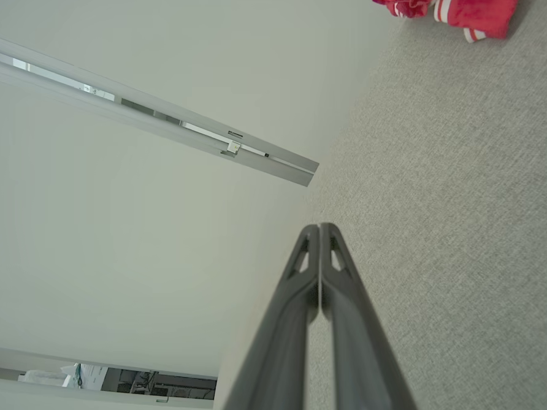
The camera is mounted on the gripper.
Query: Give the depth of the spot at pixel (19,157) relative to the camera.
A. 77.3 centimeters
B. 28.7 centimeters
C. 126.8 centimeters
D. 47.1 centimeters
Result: A
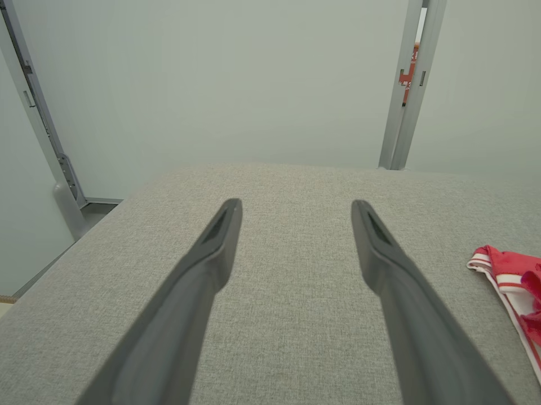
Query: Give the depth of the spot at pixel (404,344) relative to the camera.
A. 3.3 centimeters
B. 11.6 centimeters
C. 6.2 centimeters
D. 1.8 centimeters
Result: C
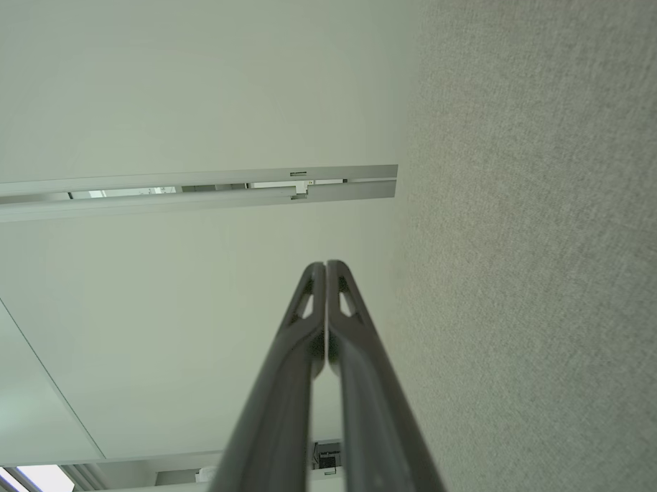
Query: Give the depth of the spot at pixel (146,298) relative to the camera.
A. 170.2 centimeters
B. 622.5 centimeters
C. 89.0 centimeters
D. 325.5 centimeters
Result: C
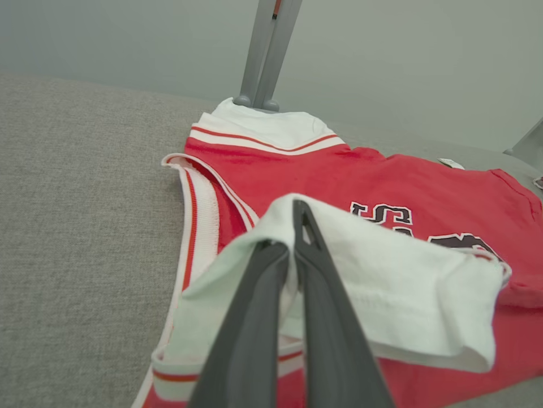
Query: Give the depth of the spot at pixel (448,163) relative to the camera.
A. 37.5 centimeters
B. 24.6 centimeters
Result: A
